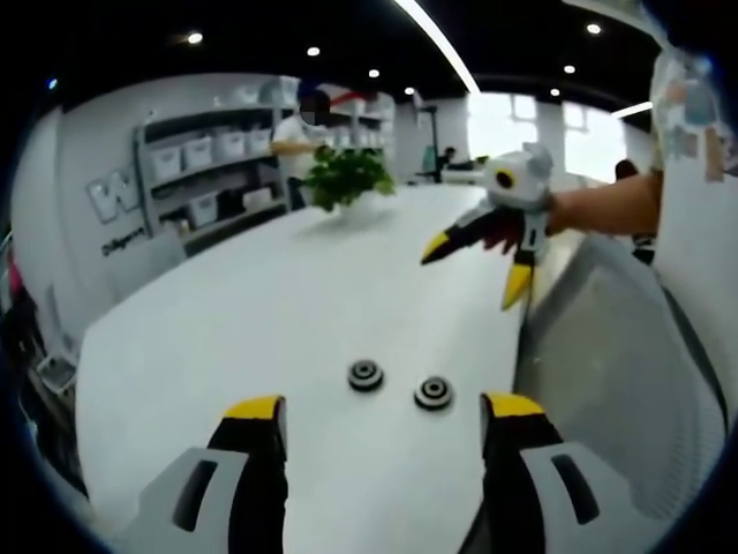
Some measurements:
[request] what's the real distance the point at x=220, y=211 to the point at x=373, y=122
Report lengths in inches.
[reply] approximately 113.9 in
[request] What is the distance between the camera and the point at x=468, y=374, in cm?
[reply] approximately 28.2 cm
